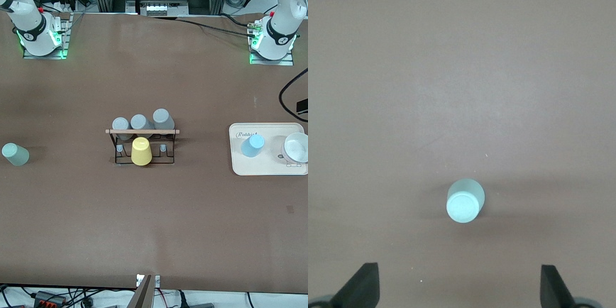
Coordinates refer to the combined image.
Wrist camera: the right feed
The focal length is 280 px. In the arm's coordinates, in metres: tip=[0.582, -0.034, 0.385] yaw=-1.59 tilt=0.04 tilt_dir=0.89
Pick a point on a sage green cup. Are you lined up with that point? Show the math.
Sage green cup: at (465, 201)
Spot straight below the gripper: (479, 183)
Error right in the image ≈ -0.022 m
Error up in the image ≈ -0.019 m
Image right, in the arm's axes = (cos(yaw), sin(yaw)) = (cos(-1.59), sin(-1.59)) = (-0.019, -1.000)
Image up, in the arm's axes = (-sin(yaw), cos(yaw)) = (1.000, -0.019)
Move = error right · image right + error up · image up = -0.022 · (-0.019, -1.000) + (-0.019) · (1.000, -0.019) = (-0.019, 0.022) m
New position = tip + move = (0.582, -0.034) + (-0.019, 0.022) = (0.563, -0.012) m
Length of the move = √((-0.019)² + 0.022²) = 0.029 m
Lined up (within 0.02 m)? 0.029 ≥ 0.02, so no
